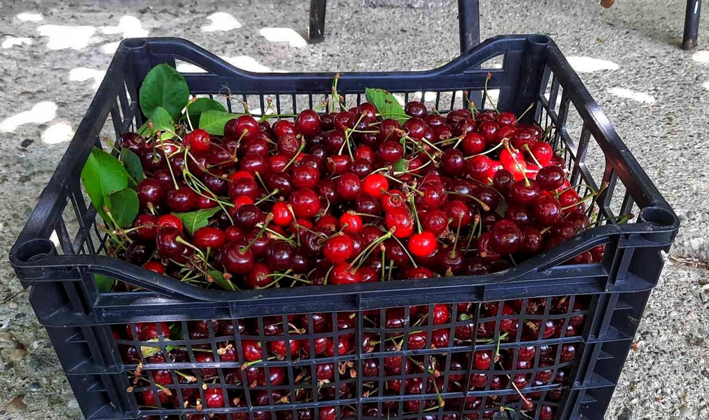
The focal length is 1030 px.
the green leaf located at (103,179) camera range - 91.9 centimeters
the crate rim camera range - 76.3 centimeters
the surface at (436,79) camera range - 107.6 centimeters
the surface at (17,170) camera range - 136.0 centimeters
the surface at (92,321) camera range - 78.2 centimeters
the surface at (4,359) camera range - 106.5 centimeters
